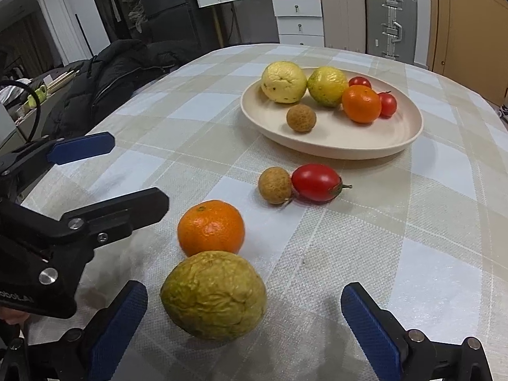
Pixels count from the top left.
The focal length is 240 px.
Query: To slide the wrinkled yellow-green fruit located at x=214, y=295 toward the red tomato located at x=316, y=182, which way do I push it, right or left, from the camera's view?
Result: right
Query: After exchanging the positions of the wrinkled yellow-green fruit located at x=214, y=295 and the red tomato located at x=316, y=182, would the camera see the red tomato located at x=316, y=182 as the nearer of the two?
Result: yes
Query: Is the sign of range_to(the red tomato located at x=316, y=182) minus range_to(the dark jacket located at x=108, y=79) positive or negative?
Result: negative
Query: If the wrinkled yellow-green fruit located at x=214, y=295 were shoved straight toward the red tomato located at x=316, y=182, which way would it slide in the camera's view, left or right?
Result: right
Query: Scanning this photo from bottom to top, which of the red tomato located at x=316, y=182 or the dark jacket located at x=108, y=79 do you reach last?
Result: the dark jacket
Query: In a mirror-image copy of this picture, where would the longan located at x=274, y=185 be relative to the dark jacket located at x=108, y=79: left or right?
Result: left
